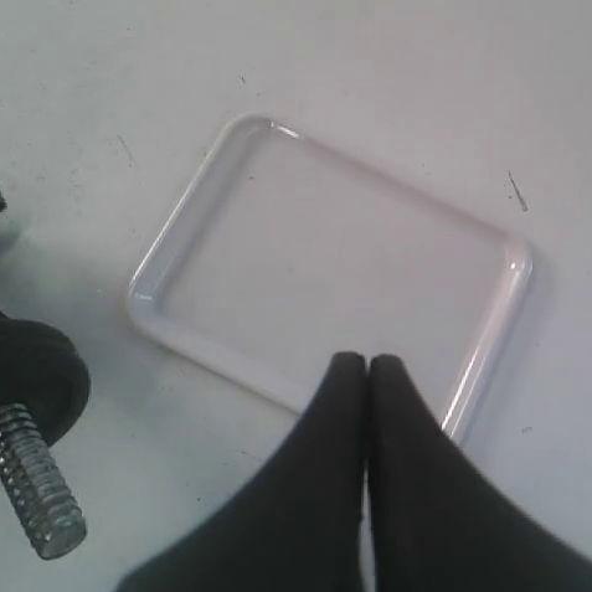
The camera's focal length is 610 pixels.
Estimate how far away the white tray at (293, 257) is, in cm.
47.2
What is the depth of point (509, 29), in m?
0.537
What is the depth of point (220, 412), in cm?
44.5
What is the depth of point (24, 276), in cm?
47.5
